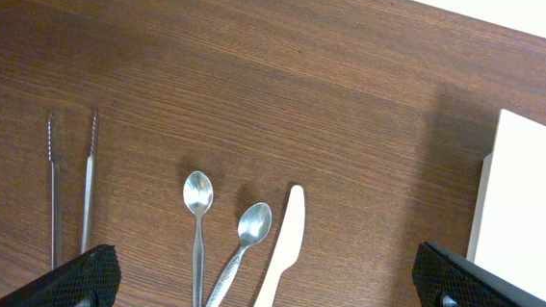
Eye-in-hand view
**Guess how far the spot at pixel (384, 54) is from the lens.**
About 0.371m

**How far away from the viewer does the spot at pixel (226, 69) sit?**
About 0.342m

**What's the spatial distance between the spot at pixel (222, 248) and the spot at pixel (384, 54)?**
About 0.285m

